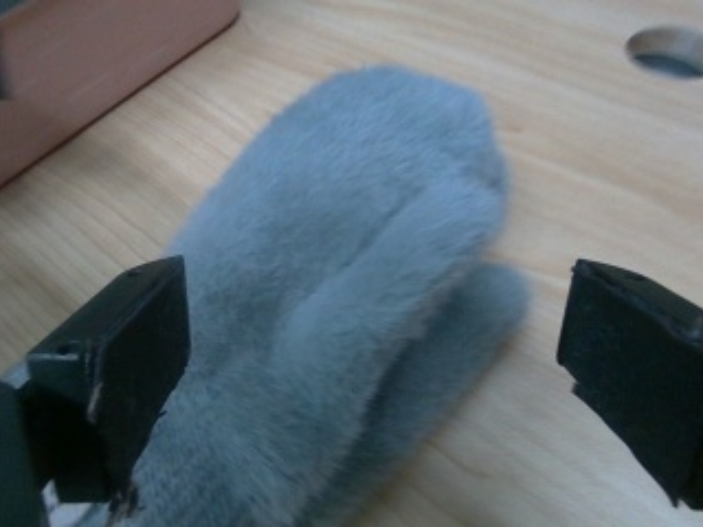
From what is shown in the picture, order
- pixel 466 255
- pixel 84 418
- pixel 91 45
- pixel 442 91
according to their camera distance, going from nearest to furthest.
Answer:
pixel 84 418 → pixel 466 255 → pixel 442 91 → pixel 91 45

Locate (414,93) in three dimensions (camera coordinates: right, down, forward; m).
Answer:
(0.022, -0.061, 0.173)

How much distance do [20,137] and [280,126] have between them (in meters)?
0.17

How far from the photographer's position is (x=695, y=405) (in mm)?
68

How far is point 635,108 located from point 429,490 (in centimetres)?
21.8

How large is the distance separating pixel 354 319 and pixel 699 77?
25.4 cm

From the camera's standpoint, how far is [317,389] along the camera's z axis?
13.2 centimetres

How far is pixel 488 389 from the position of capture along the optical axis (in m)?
0.17

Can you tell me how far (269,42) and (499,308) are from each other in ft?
0.77

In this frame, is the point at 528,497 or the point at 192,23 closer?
the point at 528,497

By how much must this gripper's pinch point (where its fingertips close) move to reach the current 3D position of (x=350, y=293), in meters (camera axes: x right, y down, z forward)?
(-0.003, 0.002, 0.026)

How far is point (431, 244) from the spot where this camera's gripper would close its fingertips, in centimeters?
3.3

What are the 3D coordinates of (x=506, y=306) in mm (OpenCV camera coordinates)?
(55, 15, 173)

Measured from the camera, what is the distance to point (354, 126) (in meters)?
0.17

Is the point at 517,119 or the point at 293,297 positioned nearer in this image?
the point at 293,297

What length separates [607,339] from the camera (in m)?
0.08

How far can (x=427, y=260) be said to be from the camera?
0.13 meters

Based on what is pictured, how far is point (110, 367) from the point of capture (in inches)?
2.45

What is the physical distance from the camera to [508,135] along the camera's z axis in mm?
246

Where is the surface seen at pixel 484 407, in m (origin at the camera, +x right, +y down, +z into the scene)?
(0.047, 0.051, 0.171)

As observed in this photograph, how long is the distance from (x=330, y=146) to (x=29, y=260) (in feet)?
0.53

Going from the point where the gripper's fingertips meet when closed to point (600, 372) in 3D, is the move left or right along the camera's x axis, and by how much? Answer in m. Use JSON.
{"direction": "right", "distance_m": 0.041}

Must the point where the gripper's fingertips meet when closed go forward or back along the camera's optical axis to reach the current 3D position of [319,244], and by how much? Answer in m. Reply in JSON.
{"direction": "forward", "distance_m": 0.037}

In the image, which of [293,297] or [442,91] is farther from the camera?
[442,91]

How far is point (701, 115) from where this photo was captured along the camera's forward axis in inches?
9.70

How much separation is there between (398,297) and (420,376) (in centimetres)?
3.7

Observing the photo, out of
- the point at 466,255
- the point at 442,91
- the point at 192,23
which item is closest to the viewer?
the point at 466,255
